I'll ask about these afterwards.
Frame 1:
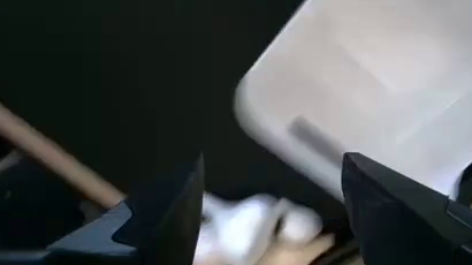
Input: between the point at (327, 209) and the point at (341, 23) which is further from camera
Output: The point at (327, 209), I'd say.
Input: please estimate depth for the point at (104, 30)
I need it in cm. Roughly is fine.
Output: Estimated at 28 cm.
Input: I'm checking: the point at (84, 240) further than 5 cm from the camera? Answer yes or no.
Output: yes
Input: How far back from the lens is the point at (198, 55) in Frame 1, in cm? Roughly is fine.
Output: That's 28 cm.
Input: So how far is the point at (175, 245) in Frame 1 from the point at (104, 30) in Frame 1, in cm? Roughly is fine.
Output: Straight line: 25 cm.
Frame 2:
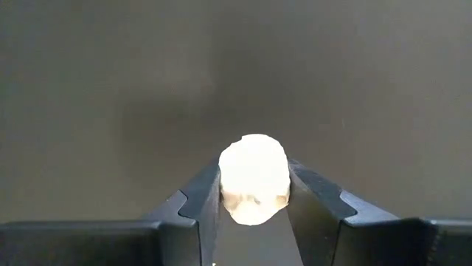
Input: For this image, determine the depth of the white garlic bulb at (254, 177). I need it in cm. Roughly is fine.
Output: It's 9 cm away.
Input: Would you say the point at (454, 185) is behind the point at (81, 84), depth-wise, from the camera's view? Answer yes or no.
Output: yes
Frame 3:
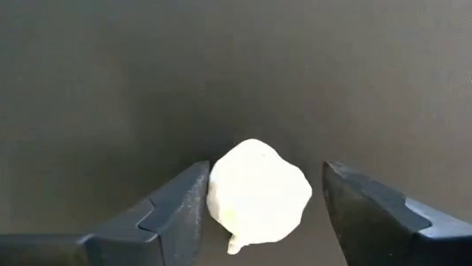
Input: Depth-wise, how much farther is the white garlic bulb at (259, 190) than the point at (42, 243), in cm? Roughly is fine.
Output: Around 6 cm deeper.
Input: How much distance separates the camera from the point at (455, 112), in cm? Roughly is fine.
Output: Around 12 cm.
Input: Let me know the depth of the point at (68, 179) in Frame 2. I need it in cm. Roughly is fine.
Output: The camera is 16 cm from the point at (68, 179) in Frame 2.
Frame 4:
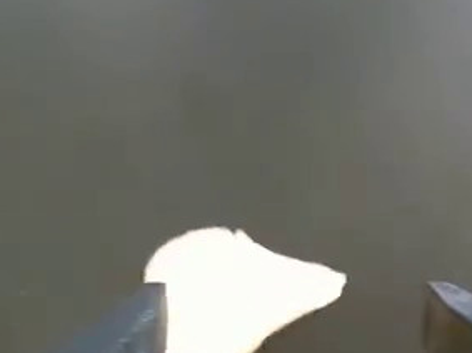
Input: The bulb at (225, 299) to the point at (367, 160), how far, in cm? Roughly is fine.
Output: About 7 cm apart.
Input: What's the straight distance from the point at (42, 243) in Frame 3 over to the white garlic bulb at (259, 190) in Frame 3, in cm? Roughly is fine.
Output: roughly 7 cm
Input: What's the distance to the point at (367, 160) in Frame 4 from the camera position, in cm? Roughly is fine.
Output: Roughly 20 cm from the viewpoint.
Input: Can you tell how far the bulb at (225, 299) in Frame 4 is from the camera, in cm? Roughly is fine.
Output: Roughly 18 cm.
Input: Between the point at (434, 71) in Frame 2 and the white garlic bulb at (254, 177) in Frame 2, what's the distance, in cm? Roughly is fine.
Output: I'd say 14 cm.
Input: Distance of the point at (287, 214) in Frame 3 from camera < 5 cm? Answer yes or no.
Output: no
